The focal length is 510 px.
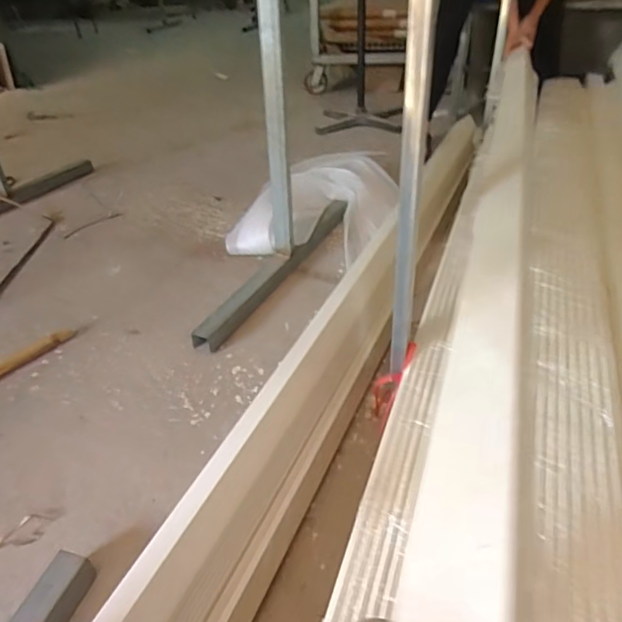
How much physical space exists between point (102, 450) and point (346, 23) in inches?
95.56

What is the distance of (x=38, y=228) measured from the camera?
5.353 feet

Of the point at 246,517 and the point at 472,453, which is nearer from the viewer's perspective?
the point at 472,453

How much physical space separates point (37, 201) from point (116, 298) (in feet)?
2.32

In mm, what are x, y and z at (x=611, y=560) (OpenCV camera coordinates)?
(295, 245, 499)

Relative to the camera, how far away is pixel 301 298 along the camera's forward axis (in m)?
1.30

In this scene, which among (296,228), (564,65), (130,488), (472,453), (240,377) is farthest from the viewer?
(564,65)

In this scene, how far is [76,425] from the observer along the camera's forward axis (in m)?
1.01

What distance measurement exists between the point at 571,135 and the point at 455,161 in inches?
12.76

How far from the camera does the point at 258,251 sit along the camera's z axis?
1461mm

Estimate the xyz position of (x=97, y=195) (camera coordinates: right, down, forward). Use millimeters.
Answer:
(-760, -411, 1807)

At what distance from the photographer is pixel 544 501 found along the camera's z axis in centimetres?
55.7

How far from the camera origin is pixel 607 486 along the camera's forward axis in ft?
1.86

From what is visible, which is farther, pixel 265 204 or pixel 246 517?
pixel 265 204

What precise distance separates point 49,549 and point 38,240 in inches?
41.98

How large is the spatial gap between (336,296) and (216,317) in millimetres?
321

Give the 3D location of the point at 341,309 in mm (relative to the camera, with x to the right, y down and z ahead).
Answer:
(57, -3, 947)

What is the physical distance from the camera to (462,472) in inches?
13.38

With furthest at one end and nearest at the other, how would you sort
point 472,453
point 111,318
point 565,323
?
point 111,318, point 565,323, point 472,453

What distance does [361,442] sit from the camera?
37.25 inches

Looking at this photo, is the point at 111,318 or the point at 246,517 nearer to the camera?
the point at 246,517

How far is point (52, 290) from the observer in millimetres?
1367

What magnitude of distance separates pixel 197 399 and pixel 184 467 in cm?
16.4
